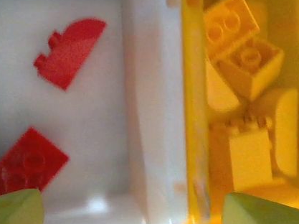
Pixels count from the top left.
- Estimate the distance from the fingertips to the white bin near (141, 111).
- 3.1 inches
